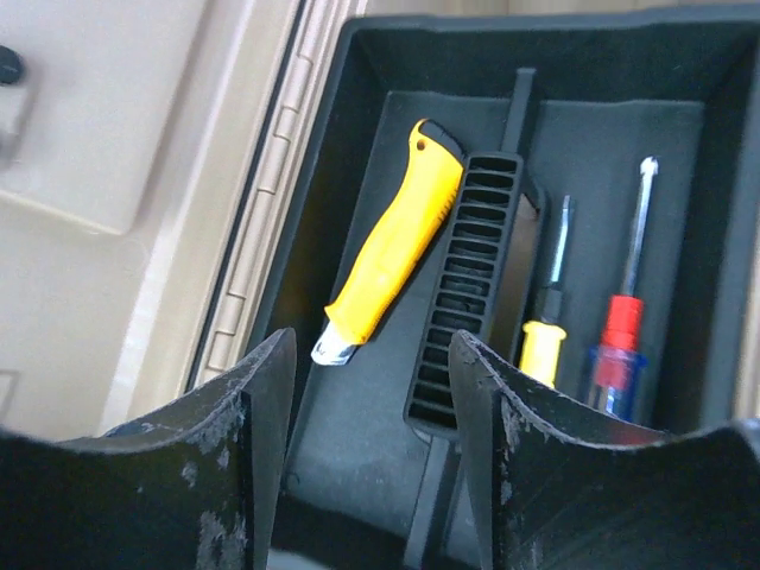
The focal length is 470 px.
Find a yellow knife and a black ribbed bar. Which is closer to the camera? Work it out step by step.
Yellow knife: at (392, 238), depth ≈ 24.9 cm
Black ribbed bar: at (463, 309), depth ≈ 19.9 cm
Compare the depths: 19.9 < 24.9
Closer: black ribbed bar
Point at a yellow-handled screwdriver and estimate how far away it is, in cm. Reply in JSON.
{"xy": [546, 344], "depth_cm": 21.5}
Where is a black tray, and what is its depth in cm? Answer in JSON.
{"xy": [356, 71], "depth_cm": 26.3}
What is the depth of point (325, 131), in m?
0.25
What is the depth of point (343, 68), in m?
0.25
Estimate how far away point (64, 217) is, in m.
0.19
